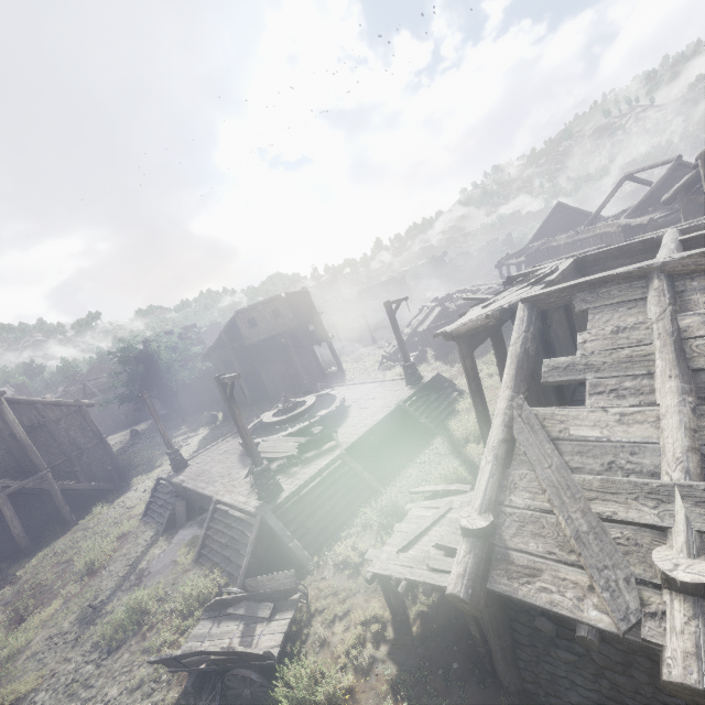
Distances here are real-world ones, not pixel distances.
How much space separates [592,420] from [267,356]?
30687 millimetres

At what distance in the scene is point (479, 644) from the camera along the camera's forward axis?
6406mm

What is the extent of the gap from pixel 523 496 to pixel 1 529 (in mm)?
29325

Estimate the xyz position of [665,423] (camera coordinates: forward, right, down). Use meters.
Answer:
(5.01, 4.45, 1.01)

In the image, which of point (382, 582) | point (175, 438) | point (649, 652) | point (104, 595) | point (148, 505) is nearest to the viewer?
point (649, 652)

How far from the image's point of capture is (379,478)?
14.3 m

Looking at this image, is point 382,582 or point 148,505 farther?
point 148,505

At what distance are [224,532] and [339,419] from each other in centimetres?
746

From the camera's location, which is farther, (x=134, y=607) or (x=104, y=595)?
(x=104, y=595)

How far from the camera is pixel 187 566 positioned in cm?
1323

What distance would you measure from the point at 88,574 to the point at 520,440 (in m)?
19.1

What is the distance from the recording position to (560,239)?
106 feet

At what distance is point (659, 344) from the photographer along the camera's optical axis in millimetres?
5785

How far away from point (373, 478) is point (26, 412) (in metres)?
25.2

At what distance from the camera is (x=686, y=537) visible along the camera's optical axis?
4074 mm

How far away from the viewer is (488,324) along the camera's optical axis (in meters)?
9.51

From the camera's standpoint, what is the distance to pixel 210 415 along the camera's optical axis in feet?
115

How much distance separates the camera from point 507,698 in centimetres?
600

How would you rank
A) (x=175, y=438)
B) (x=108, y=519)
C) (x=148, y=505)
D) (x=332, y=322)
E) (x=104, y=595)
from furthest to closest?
1. (x=332, y=322)
2. (x=175, y=438)
3. (x=108, y=519)
4. (x=148, y=505)
5. (x=104, y=595)

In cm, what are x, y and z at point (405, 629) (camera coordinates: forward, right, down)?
(778, 118, 611)

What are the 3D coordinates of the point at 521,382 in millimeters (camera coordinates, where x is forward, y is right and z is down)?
(7148, 3429, 614)

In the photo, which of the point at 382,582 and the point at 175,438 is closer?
the point at 382,582

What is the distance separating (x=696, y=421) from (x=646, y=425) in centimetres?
55
